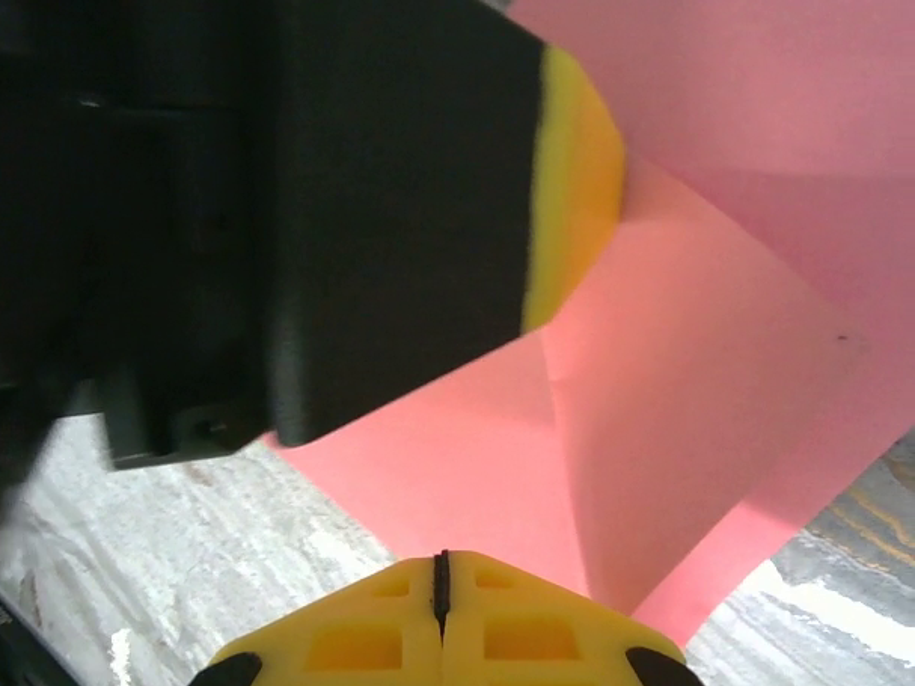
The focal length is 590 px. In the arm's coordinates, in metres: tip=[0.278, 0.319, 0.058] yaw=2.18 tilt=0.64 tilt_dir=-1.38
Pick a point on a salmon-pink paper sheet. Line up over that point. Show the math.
Salmon-pink paper sheet: at (641, 448)
Where the gripper would land: (549, 493)
Gap right in the picture: about 0.018 m
Gap up in the picture: about 0.014 m
Picture right, in the arm's axes = (cos(yaw), sin(yaw)) = (cos(2.18), sin(2.18)) = (-0.572, 0.820)
Picture up, in the arm's axes = (-sin(yaw), cos(yaw)) = (-0.820, -0.572)
Move = gap right * picture right + gap up * picture up = 0.018 * (-0.572, 0.820) + 0.014 * (-0.820, -0.572) = (-0.022, 0.007) m
Target = tip + move = (0.278, 0.319) + (-0.022, 0.007) = (0.256, 0.326) m
Length of the move = sqrt((-0.022)^2 + 0.007^2) = 0.023 m
Already lined up (within 0.02 m)? 0.023 >= 0.02, so no
